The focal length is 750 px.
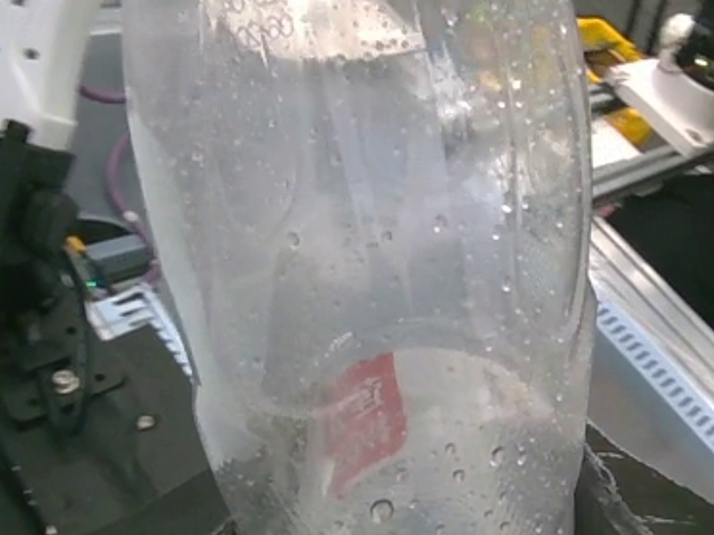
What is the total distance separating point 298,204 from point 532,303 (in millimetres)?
30

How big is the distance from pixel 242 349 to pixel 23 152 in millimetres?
370

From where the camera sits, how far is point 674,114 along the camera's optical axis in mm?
884

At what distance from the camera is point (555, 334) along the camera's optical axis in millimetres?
89

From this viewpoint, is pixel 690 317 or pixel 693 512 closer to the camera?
pixel 693 512

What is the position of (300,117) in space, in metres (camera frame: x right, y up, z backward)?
(-0.006, 0.016, -0.085)

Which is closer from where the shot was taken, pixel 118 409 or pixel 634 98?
pixel 118 409

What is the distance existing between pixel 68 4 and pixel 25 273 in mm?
162

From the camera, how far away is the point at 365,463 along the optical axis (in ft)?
0.257

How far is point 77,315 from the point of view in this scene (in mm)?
516

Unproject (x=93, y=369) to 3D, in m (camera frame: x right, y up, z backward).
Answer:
(-0.168, -0.066, -0.498)

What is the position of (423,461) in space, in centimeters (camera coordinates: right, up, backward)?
(0.7, -2.1, -7.9)

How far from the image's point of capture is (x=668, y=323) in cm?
70.0

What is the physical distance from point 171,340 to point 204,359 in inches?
17.93

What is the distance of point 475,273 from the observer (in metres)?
0.086

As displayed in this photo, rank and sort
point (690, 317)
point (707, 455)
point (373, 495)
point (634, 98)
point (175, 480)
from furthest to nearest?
point (634, 98) > point (690, 317) > point (707, 455) > point (175, 480) > point (373, 495)

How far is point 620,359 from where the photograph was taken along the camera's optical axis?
25.49 inches

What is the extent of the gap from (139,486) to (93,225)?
0.212 metres

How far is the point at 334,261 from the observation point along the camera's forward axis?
84mm

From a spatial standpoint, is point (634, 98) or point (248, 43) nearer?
point (248, 43)

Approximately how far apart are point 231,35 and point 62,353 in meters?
0.450

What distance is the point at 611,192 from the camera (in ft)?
2.603

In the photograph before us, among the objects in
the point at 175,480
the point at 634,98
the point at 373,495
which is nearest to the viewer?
the point at 373,495
